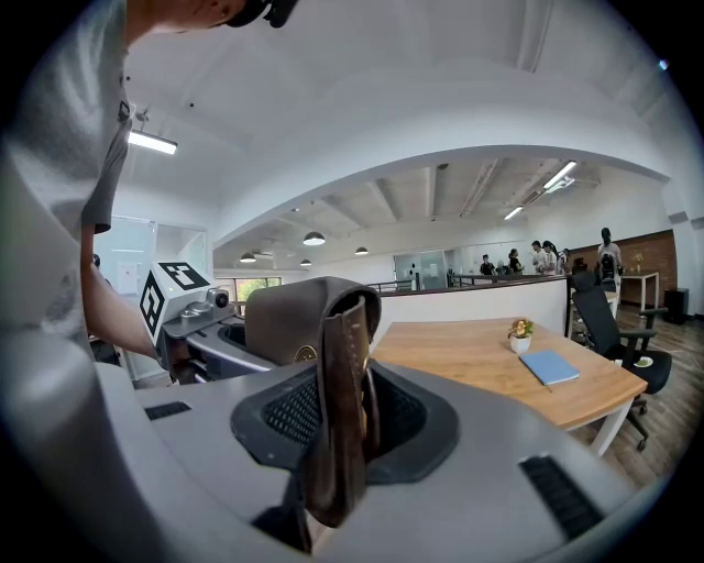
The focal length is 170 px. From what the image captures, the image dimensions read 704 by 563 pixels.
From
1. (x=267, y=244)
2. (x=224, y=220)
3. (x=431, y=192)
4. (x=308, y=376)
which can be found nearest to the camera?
(x=308, y=376)

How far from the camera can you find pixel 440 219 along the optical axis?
6010 mm

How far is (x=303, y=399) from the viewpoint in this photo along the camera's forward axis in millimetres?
74

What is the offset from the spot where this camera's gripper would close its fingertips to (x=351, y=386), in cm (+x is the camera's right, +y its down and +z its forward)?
(0.5, 0.8, -2.3)

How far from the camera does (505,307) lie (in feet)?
3.18

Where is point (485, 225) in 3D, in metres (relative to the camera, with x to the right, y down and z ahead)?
(5.127, -2.035, 5.353)

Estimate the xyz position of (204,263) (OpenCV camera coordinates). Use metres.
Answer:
(-2.738, -0.265, 2.407)

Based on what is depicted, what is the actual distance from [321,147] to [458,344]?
2.29 m

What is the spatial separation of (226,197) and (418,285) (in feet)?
22.24

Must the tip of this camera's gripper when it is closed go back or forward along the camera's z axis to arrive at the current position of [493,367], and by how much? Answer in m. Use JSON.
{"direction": "forward", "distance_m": 0.358}

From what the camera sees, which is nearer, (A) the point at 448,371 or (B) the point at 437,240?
(A) the point at 448,371

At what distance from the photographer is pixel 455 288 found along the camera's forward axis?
1.14m

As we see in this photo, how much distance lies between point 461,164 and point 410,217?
10.086 feet

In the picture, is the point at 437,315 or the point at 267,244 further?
the point at 267,244

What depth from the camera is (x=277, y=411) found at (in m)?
0.06

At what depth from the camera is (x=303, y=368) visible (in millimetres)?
84

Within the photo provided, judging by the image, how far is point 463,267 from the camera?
5963 mm

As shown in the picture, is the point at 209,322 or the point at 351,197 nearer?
the point at 209,322

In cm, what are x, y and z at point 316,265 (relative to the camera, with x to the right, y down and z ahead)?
(-167.5, -54.2, 714.0)

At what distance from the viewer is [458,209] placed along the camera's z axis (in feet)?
17.75

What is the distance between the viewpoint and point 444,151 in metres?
1.13

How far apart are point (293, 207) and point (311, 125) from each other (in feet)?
3.84

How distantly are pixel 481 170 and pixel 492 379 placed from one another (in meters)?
4.79

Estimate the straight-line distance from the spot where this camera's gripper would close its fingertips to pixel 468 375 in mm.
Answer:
619

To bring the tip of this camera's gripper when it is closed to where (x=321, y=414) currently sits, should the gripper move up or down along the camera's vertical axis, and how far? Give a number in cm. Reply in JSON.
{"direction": "down", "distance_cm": 2.9}

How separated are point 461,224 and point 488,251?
153.1 centimetres

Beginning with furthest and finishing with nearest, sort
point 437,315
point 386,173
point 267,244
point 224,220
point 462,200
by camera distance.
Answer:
1. point 267,244
2. point 462,200
3. point 224,220
4. point 386,173
5. point 437,315
